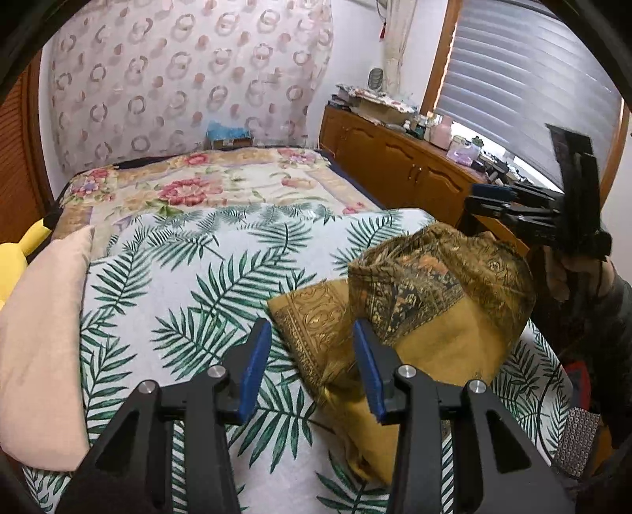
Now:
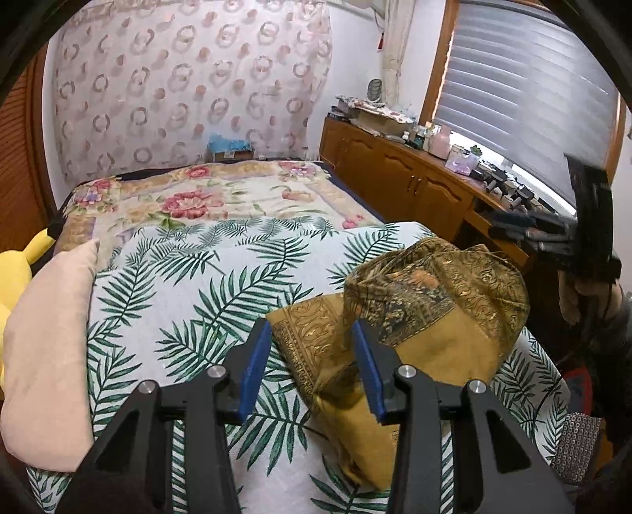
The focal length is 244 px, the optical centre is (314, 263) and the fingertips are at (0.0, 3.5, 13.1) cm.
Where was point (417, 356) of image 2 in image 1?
[428, 344]
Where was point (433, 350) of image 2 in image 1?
[446, 337]
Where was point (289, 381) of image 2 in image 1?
[292, 372]
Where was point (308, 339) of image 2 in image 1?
[313, 327]
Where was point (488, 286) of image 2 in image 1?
[496, 274]
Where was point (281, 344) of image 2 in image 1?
[284, 332]
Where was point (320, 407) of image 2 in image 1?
[328, 399]
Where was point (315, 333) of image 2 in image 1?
[320, 320]
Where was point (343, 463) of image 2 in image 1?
[351, 458]
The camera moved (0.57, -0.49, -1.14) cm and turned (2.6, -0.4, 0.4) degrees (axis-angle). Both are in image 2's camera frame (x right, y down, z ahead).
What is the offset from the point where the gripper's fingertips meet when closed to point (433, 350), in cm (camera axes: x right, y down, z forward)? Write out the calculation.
Match in image 1: (446, 337)
Lens distortion: too large to triangulate
Estimated depth ≈ 16.4 cm
Right of the camera ≈ 9.3 cm
Down from the camera ≈ 6.8 cm
From the fingertips = (right, down, depth) − fingertips = (9.3, 6.8, 16.4) − (0.0, 3.5, 13.1) = (9.3, 3.3, 3.3) cm
Would the fingertips close on that exact spot? no
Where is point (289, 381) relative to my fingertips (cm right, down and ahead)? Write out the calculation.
Match in image 1: (292, 372)
Lens distortion: small
Without the rotation = (292, 372) rotated by (-2.6, 0.4, -0.4) degrees = (294, 386)
Parallax in x = 294 − 289 = 5 px, too small to triangulate
Estimated depth ≈ 18.7 cm
Right of the camera ≈ -2.1 cm
Down from the camera ≈ 10.0 cm
From the fingertips = (right, down, depth) − fingertips = (-2.1, 10.0, 18.7) − (0.0, 3.5, 13.1) = (-2.1, 6.5, 5.6) cm
Would the fingertips close on that exact spot? no
